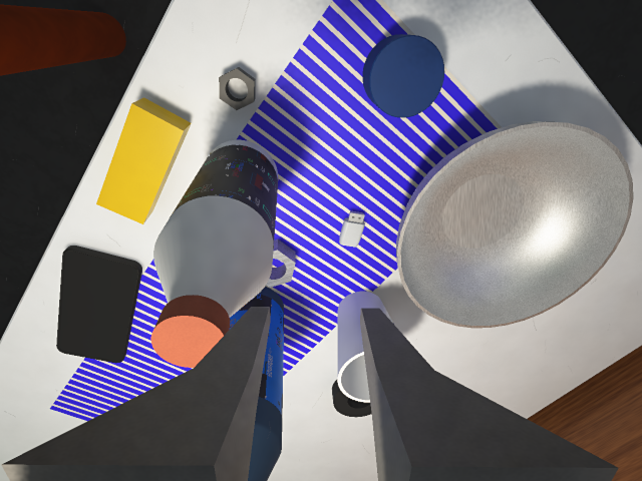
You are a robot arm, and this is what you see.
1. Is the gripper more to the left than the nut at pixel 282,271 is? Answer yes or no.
no
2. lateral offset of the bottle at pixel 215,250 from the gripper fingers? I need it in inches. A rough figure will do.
2 in to the left
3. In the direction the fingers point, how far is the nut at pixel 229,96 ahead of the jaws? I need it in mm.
199 mm
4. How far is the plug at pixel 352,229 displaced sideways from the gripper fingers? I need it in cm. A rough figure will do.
3 cm to the right
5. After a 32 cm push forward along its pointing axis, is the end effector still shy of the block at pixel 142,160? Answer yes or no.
no
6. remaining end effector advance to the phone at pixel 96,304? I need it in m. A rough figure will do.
0.21 m
